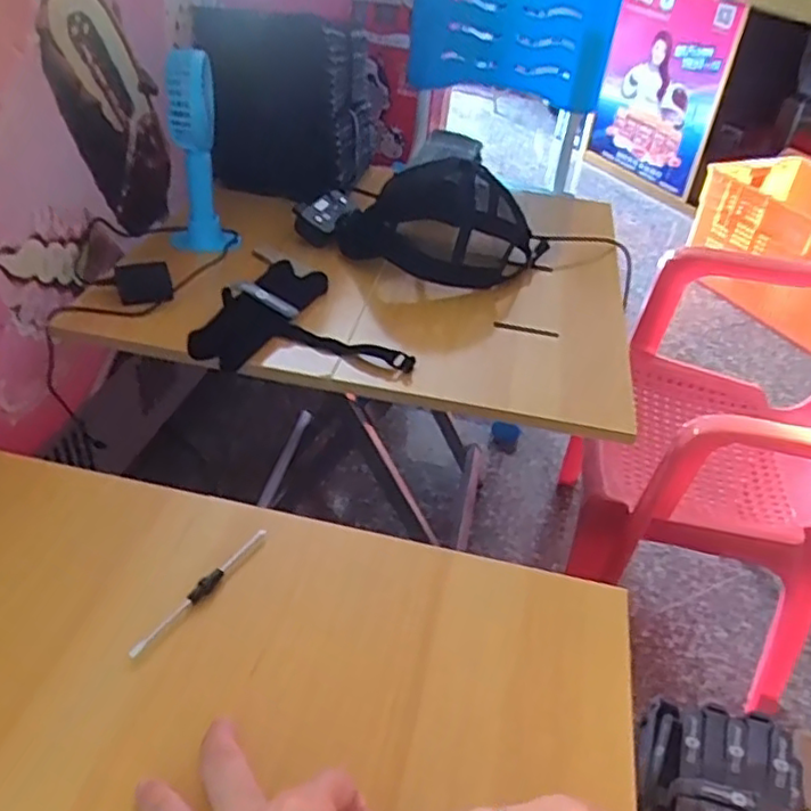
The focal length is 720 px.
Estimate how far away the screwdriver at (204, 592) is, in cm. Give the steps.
Edge pixels: (132, 659), (263, 529)
Real span across the view ≈ 11.4 cm
Span in the image = √((263 - 132)² + (659 - 529)²) = 185 px
Distance from the camera = focal length · real span / span in the image = 720 · 11.4 / 185 = 44.4 cm
